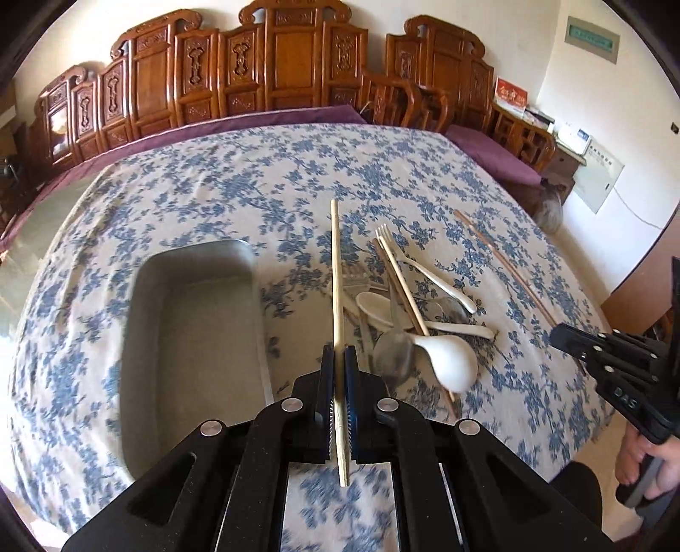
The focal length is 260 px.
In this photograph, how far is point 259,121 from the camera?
879 mm

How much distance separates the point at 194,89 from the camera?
0.808 metres

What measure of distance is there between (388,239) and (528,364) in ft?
0.760

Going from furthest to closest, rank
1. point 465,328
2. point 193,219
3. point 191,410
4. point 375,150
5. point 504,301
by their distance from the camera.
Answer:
point 375,150
point 193,219
point 504,301
point 465,328
point 191,410

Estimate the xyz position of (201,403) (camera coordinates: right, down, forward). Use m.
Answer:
(-0.118, 0.098, 0.186)

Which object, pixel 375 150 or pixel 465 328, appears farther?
pixel 375 150

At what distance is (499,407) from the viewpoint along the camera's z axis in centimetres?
20.4

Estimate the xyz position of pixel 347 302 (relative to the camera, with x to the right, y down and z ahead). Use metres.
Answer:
(0.008, 0.014, 0.262)

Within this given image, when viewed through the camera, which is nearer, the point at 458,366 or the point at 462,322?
the point at 458,366

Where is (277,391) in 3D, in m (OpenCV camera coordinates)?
(-0.052, 0.086, 0.203)

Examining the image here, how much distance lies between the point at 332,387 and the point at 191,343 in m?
0.186

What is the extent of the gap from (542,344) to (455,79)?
1.492 m

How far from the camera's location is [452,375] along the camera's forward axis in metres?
0.205

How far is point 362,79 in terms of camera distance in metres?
0.952

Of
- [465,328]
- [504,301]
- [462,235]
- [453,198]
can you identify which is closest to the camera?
[465,328]

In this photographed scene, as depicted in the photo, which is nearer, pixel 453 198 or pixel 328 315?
pixel 328 315

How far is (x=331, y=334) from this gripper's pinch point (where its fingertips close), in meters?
0.110

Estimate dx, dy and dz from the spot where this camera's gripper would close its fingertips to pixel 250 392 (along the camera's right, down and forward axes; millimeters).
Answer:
(-74, 53, 68)

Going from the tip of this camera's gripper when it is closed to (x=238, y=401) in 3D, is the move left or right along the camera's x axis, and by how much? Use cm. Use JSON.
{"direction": "left", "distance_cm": 8.4}

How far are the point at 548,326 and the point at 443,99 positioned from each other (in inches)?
30.78

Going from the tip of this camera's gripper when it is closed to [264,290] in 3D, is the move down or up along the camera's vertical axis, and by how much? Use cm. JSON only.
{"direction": "up", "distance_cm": 3.4}

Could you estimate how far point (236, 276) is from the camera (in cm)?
25.8

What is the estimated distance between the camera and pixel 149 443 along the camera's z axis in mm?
140

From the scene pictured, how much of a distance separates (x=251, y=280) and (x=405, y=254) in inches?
7.25

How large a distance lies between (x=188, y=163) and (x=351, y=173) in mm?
335

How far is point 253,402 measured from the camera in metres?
0.195

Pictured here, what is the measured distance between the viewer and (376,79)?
0.813 m
